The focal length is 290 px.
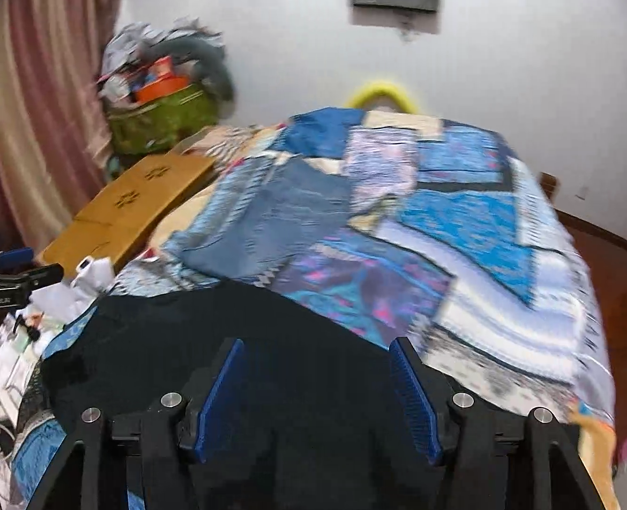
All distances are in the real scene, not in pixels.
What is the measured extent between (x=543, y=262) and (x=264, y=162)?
60.7cm

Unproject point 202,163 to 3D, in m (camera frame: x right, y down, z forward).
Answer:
(-0.320, -0.267, 0.772)

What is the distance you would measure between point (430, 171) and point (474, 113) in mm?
943

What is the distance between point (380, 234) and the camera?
0.38m

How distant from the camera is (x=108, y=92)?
122.0cm

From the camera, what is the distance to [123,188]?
2.348 feet

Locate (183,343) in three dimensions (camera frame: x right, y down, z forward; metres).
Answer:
(-0.126, 0.084, 0.252)

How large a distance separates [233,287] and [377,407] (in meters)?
0.21

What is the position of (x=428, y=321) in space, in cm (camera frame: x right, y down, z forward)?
(13.6, 7.7, 31.6)

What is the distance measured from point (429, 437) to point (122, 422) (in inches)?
3.49

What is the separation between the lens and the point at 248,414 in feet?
0.64

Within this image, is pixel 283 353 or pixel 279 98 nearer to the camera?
pixel 283 353

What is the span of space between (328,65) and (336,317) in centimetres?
141.5

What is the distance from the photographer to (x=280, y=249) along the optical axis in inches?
18.43

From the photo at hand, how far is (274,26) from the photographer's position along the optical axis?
1.16m

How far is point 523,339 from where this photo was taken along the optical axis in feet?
1.00

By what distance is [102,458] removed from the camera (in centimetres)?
4.4

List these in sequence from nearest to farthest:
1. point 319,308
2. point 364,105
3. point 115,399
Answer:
point 115,399, point 319,308, point 364,105

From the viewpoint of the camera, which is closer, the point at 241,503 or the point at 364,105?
the point at 241,503

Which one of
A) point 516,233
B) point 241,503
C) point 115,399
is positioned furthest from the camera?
point 516,233

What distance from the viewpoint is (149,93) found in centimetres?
114.4

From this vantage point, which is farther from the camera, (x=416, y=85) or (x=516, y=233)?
(x=416, y=85)

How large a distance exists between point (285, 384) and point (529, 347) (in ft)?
1.05
